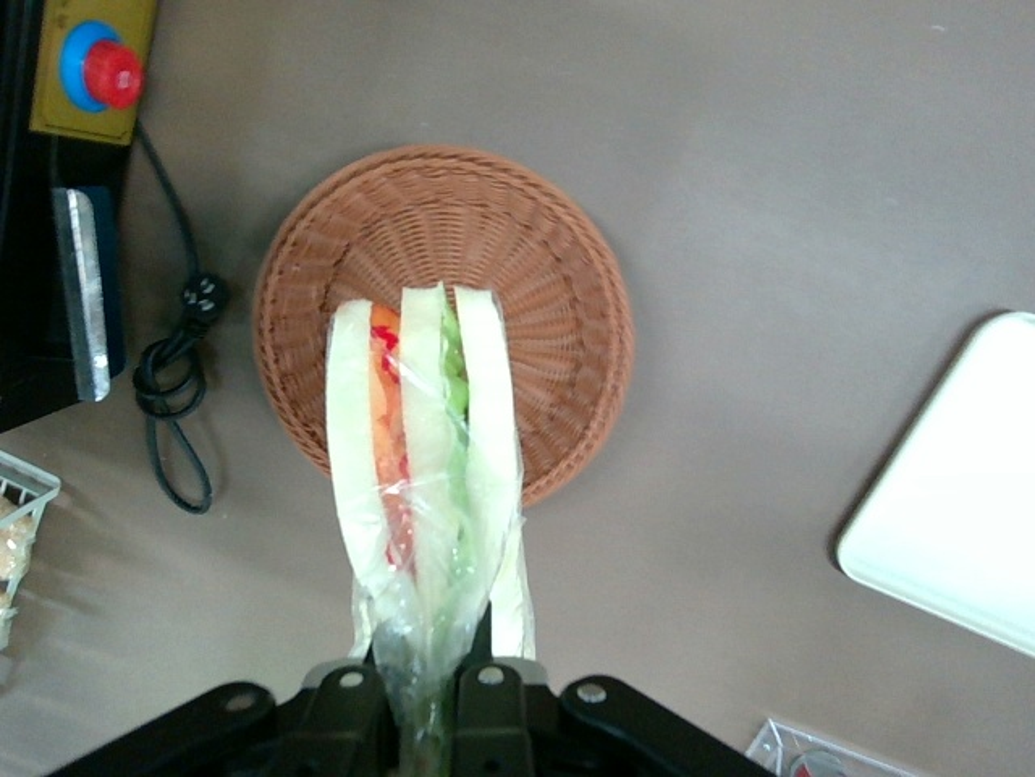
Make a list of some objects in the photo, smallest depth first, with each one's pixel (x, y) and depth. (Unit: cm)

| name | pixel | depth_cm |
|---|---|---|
| brown wicker basket | [385, 224] | 50.4 |
| white plastic tray | [946, 530] | 55.8 |
| black power cord | [168, 381] | 55.8 |
| white plastic basket | [26, 486] | 57.5 |

